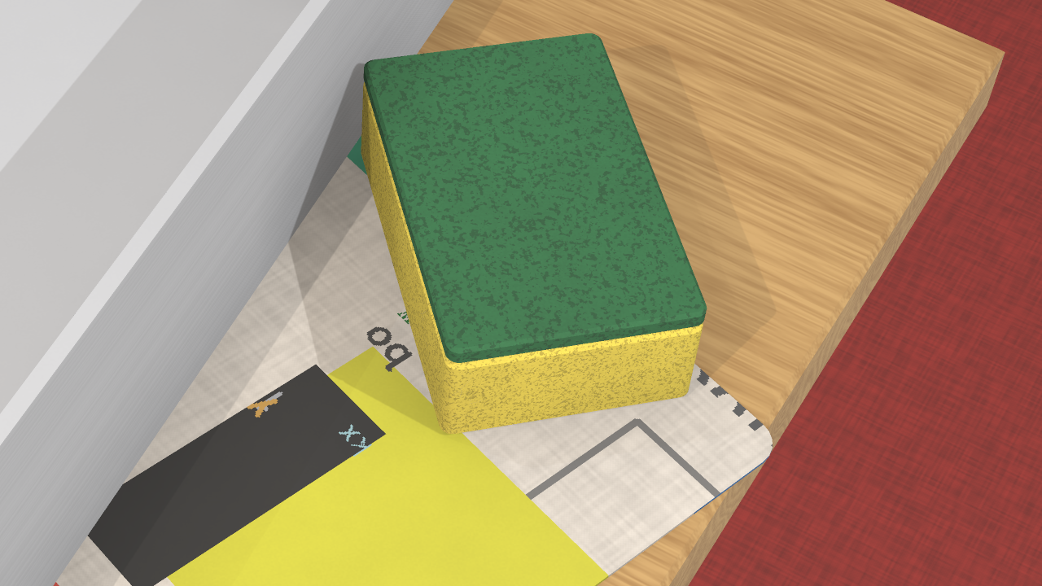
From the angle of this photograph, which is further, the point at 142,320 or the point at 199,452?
the point at 199,452

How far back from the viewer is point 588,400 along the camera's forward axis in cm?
61.2

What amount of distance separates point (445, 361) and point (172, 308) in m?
0.073

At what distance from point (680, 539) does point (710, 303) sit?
3.27 inches

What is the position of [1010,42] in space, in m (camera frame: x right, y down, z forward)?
(0.427, -0.218, 1.941)

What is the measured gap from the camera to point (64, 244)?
25.13 inches

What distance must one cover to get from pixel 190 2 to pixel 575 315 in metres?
0.193

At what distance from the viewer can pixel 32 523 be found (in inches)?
21.28

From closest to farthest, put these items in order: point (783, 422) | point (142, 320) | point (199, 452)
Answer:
point (142, 320) → point (199, 452) → point (783, 422)

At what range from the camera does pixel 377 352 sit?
626 mm

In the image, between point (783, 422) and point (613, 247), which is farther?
point (783, 422)

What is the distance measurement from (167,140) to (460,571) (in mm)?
172

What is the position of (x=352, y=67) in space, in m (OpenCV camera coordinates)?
(-0.049, -0.066, 0.647)

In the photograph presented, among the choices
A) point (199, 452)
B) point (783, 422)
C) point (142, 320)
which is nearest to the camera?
point (142, 320)

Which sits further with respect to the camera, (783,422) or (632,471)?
(783,422)

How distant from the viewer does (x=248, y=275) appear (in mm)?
627

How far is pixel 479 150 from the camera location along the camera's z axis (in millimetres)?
626

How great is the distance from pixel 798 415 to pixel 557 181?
3.496ft

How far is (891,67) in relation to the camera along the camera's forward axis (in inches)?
28.26

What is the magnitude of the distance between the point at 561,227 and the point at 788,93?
5.12 inches

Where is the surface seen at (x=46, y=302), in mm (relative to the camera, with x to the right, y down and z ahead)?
(-133, 3, 624)

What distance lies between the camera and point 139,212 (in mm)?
648

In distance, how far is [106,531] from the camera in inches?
22.87
